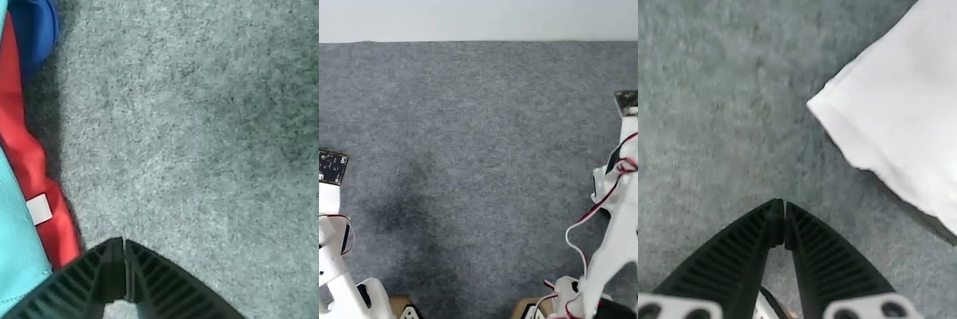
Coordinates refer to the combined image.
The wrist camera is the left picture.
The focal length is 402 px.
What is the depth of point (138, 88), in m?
0.204
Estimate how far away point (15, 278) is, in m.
0.200
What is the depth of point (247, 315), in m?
0.200
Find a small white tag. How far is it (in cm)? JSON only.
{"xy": [40, 208], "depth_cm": 20.3}
